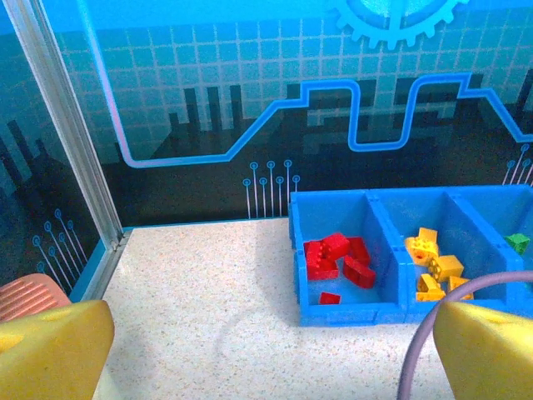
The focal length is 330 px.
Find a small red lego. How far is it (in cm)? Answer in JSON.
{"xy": [360, 274], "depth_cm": 55.3}
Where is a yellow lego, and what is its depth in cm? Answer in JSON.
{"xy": [443, 267], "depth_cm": 55.1}
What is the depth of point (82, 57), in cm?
56.6
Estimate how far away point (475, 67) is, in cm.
62.3
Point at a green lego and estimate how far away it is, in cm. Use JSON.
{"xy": [517, 241], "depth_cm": 55.2}
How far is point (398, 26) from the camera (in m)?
0.576
